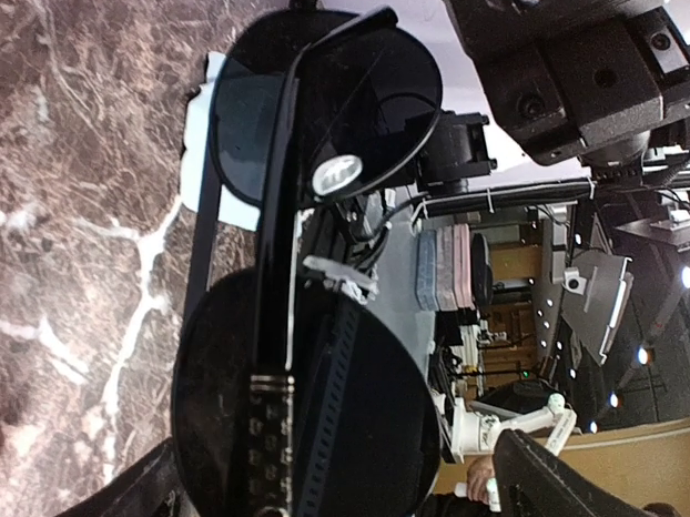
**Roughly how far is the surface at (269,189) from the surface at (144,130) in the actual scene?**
around 13.8 cm

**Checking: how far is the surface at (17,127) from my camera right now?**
around 10.0 cm

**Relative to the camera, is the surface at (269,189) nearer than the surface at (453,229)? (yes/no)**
yes

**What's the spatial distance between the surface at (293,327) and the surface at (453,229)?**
around 70.8 cm

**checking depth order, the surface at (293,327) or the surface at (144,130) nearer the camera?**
the surface at (293,327)

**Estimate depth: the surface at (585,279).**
around 71.0 cm

